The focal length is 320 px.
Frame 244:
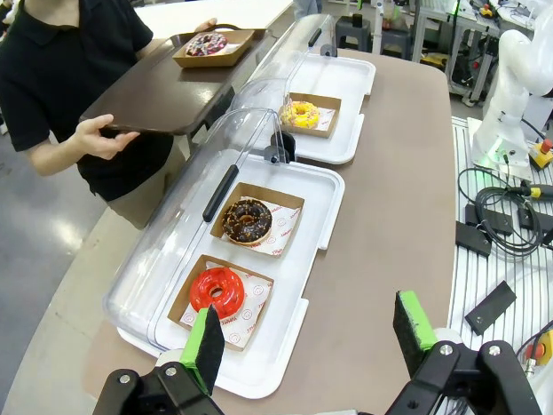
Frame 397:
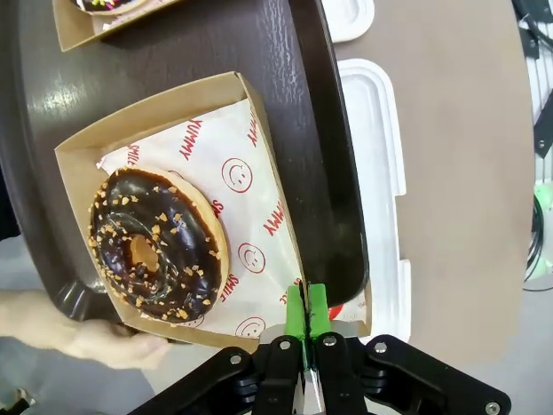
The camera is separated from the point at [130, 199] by 152 millimetres.
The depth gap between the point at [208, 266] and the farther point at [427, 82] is 220 millimetres.
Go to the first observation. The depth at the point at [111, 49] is 594 millimetres.
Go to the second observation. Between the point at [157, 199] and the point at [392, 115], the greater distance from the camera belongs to the point at [392, 115].
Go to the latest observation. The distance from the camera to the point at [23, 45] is 199 millimetres.
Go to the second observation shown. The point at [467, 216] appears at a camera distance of 428 millimetres.
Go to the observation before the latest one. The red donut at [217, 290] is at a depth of 518 millimetres.
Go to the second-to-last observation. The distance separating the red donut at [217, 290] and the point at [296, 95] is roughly 549 millimetres.
